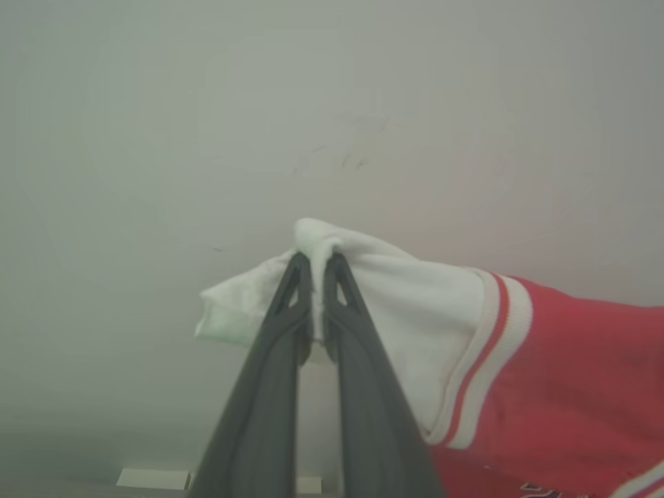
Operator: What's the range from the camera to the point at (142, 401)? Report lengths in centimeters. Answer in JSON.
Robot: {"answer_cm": 35.6}
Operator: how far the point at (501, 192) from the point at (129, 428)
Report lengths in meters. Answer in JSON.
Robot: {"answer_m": 0.450}
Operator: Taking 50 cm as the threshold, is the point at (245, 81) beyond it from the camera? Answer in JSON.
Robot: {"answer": false}
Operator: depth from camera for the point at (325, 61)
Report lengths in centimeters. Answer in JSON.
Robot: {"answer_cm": 24.4}
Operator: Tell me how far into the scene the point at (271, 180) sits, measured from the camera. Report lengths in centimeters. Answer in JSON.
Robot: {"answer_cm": 28.0}
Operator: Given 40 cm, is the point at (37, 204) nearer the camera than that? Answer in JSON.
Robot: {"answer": true}
